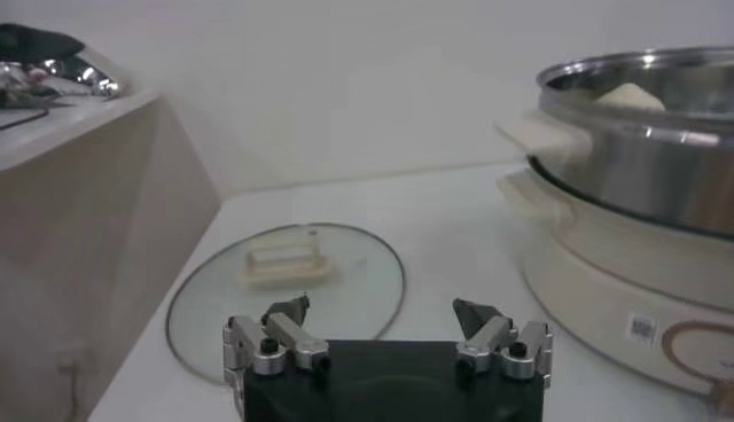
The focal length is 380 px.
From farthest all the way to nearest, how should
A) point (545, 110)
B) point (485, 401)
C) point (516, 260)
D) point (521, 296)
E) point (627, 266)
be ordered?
point (516, 260) > point (521, 296) > point (545, 110) > point (627, 266) > point (485, 401)

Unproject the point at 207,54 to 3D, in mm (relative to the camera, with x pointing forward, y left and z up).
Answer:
(602, 260, 253)

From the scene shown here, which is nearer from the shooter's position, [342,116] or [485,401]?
[485,401]

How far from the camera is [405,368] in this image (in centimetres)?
14.6

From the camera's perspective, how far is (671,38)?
61.6 cm

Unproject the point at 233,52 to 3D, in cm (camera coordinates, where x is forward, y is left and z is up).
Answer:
(60.2, 21.7, 25.7)

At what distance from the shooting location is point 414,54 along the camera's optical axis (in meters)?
0.616

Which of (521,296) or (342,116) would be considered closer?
(521,296)

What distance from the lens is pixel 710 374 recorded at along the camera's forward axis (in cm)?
27.0

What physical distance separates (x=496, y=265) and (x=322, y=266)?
210mm

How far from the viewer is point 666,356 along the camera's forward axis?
0.283m

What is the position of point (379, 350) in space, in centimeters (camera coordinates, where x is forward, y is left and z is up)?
(15.9, -0.4, -5.8)

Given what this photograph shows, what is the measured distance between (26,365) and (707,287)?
4.311 ft

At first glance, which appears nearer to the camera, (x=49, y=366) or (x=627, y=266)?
(x=627, y=266)

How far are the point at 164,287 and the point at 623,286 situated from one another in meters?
0.855

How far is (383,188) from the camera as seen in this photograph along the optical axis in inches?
26.24

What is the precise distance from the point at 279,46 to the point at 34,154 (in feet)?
1.181

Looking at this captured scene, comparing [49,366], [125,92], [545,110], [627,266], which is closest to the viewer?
[627,266]

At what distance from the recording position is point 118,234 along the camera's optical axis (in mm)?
760

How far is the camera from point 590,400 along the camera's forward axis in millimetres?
302

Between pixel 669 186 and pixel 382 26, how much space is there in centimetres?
48.2

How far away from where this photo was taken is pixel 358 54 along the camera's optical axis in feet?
2.007

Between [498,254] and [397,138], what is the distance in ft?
0.991
